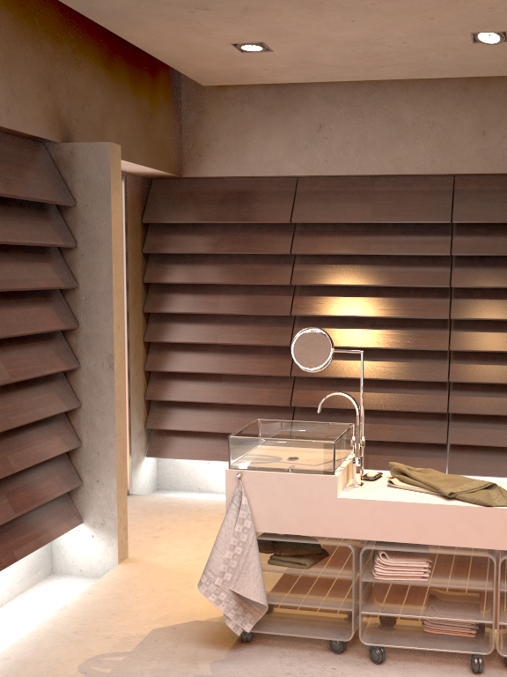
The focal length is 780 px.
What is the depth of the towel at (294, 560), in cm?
301.7
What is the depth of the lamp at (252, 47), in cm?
380.4
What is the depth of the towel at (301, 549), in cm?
306.4
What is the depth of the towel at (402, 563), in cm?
291.2
